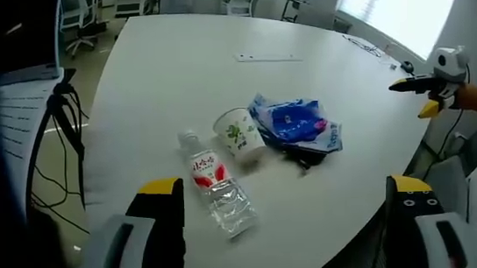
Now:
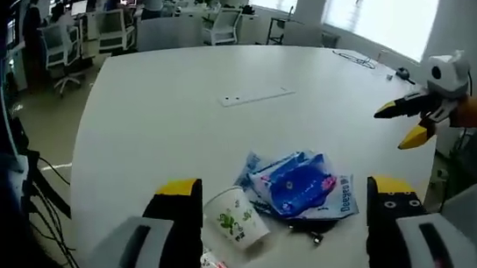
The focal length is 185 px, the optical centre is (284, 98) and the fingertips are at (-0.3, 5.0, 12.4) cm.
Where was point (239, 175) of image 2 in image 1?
[247, 107]
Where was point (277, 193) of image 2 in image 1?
[277, 121]
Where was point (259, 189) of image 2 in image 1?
[262, 118]
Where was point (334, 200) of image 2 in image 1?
[323, 138]
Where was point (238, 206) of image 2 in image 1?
[245, 120]
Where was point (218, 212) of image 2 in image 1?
[228, 124]
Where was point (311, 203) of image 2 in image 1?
[304, 136]
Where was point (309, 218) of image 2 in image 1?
[300, 146]
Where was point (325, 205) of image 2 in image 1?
[315, 140]
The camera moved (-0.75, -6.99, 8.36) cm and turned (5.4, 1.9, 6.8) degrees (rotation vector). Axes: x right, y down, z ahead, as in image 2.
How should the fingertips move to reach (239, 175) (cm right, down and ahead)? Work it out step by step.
In image 1: (247, 107)
Lens distortion: too large to triangulate
Depth by eye ~ 29.4 cm
Right of the camera ~ -7.8 cm
Down from the camera ~ 13.4 cm
From the fingertips = (right, down, depth) - fingertips = (-7.8, 13.4, 29.4) - (-0.3, 5.0, 12.4) = (-7.5, 8.4, 17.0) cm
Would closing now pinch that exact spot? no
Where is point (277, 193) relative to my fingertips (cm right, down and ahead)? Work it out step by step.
In image 1: (277, 121)
Lens distortion: too large to triangulate
Depth by eye ~ 26.6 cm
Right of the camera ~ -1.2 cm
Down from the camera ~ 15.1 cm
From the fingertips = (right, down, depth) - fingertips = (-1.2, 15.1, 26.6) - (-0.3, 5.0, 12.4) = (-0.9, 10.1, 14.2) cm
Would closing now pinch that exact spot? no
